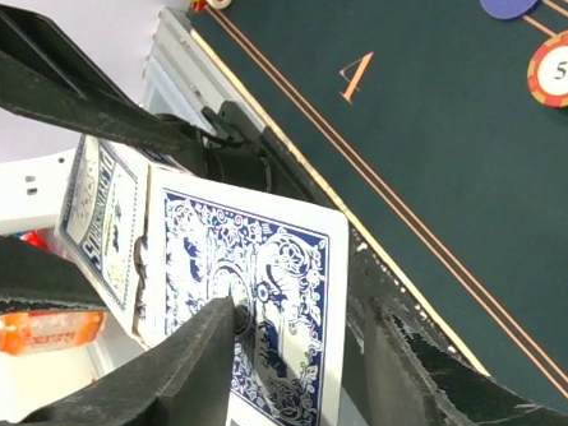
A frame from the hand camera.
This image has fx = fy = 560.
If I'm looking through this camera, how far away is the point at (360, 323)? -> 453 mm.
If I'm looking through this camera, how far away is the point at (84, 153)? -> 239 mm.
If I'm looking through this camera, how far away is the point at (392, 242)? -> 427 mm.
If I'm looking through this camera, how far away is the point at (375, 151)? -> 440 mm.
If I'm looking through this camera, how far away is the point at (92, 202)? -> 229 mm.
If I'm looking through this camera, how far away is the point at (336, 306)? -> 121 mm.
